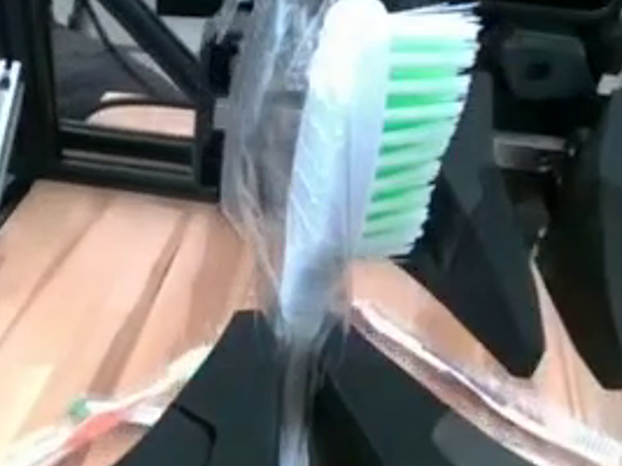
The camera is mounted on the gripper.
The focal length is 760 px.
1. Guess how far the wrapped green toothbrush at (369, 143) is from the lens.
About 0.091 m.
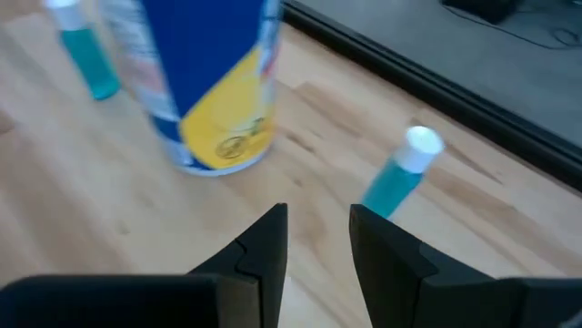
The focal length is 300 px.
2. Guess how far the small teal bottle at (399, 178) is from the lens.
About 0.192 m.
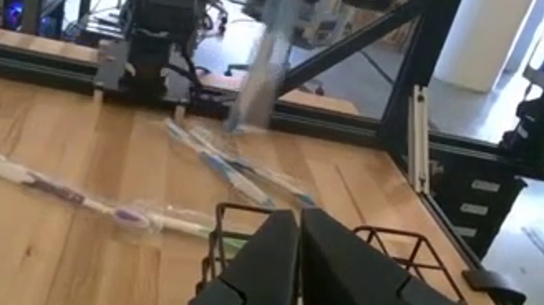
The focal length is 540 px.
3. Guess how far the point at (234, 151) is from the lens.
About 0.657 m.
